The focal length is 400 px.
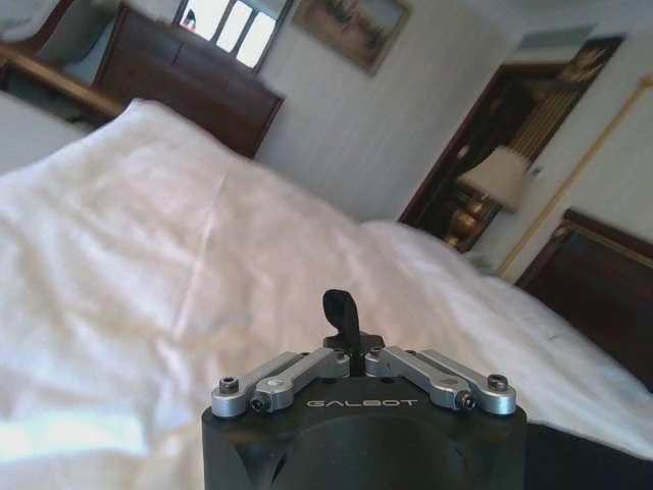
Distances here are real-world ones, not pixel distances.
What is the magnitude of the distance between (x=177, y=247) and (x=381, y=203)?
3.416 metres

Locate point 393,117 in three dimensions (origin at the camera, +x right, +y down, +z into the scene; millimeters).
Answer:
(578, -1188, 3600)

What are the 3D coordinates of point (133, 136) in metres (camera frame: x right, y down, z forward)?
(-0.507, -0.296, 1.037)

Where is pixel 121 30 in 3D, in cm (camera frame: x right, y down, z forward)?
(-131.5, -140.2, 253.6)

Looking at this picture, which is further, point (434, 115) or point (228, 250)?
point (434, 115)

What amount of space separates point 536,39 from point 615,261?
7.419ft

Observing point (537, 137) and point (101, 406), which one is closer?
point (101, 406)

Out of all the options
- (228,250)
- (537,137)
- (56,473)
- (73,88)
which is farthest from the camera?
(537,137)

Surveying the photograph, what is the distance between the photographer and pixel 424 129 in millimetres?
3705

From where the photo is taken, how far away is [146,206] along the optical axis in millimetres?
707

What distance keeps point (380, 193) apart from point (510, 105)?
1.382m

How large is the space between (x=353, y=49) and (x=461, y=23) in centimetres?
96.4

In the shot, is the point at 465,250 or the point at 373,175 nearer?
the point at 465,250

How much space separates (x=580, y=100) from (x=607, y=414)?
2406 mm

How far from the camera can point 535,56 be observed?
10.446 ft

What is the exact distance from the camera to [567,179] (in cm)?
240.4

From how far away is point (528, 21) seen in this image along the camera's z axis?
3.411 m

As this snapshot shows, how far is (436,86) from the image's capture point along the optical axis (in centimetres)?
356.2

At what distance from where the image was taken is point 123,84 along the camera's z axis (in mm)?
2658

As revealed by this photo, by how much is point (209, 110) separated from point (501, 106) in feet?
8.222

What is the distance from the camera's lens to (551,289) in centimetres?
215.8

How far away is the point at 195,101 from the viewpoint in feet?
9.149

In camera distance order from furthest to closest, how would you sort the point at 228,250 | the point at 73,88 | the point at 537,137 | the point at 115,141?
1. the point at 537,137
2. the point at 73,88
3. the point at 115,141
4. the point at 228,250
